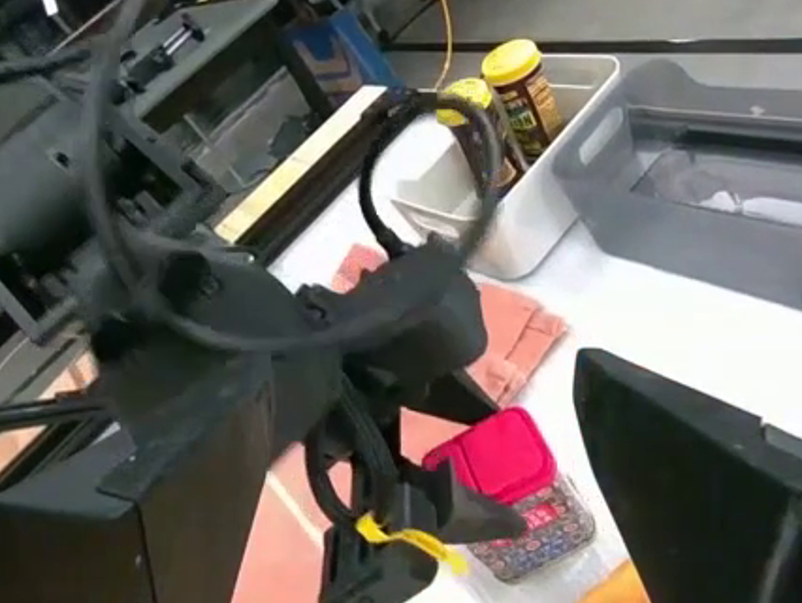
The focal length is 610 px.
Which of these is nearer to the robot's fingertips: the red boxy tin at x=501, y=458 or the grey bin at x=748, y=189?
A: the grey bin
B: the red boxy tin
B
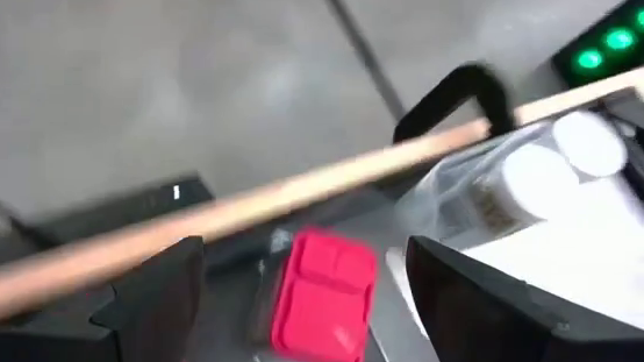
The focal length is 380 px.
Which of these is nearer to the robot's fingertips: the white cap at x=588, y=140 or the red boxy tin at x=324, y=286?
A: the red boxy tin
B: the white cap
A
